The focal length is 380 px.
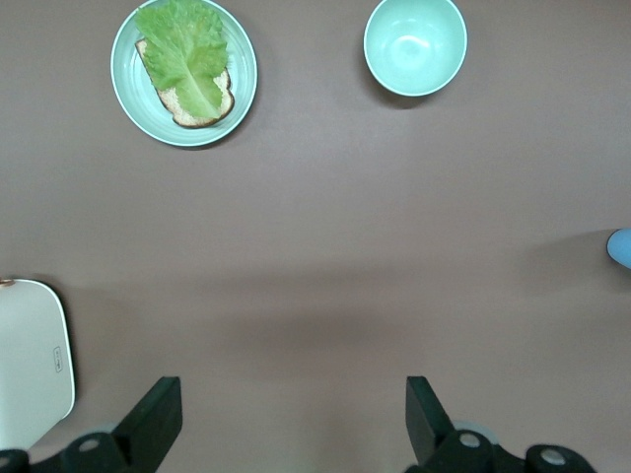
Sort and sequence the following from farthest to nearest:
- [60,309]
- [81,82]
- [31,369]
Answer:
[60,309], [81,82], [31,369]

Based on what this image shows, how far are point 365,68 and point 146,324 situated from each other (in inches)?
20.27

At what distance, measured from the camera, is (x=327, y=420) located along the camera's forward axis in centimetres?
63.6

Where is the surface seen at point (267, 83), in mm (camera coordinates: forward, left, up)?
(550, 73, 227)

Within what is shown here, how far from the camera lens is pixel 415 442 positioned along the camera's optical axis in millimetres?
134

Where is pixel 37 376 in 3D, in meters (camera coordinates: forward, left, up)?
(0.521, 0.386, -0.188)

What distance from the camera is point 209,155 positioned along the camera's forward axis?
564 mm

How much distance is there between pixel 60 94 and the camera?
0.547m

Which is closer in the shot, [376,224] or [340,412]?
[376,224]

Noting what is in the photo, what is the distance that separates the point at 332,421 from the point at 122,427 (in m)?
0.581

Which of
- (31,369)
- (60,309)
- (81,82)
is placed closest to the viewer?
(31,369)

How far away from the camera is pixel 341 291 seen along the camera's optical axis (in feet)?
1.969

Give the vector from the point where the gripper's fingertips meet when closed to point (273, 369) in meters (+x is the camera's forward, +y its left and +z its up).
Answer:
(0.455, 0.063, -0.146)

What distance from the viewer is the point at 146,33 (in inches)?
19.82

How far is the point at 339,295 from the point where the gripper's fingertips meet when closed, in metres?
0.440

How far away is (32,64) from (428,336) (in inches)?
28.19

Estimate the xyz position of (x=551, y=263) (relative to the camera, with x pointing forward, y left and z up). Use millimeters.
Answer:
(600, -369, -36)

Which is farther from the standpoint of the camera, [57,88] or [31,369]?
[57,88]

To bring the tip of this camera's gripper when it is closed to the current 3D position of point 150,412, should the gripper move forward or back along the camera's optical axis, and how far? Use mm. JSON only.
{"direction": "back", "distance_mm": 41}

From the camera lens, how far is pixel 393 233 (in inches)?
23.11

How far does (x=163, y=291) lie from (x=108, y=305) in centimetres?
9.1

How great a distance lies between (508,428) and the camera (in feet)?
2.115

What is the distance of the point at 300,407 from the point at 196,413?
0.172 m

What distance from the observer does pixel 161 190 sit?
57.1cm

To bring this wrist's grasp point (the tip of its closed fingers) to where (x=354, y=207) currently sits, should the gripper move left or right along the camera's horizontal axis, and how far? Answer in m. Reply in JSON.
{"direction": "right", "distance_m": 0.065}

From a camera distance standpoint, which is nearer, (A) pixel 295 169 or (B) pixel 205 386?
(A) pixel 295 169

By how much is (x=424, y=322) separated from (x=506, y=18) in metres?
0.466
